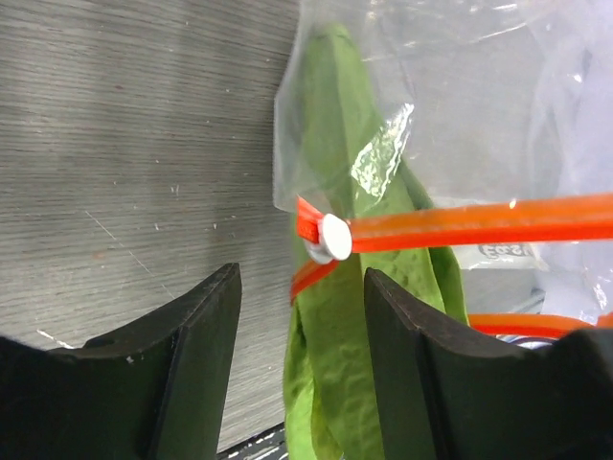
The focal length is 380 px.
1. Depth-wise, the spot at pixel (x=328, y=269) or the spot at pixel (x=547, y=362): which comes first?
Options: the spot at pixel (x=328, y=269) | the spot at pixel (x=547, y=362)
the spot at pixel (x=547, y=362)
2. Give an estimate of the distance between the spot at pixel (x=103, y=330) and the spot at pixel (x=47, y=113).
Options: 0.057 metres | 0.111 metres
0.111 metres
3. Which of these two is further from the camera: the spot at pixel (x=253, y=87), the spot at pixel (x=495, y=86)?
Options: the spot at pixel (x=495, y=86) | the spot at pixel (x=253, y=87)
the spot at pixel (x=495, y=86)
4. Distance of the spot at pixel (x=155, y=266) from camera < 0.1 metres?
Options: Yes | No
No
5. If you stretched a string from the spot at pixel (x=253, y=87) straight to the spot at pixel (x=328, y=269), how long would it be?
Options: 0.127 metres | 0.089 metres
0.127 metres
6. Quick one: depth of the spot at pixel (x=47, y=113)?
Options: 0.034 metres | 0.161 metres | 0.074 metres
0.161 metres
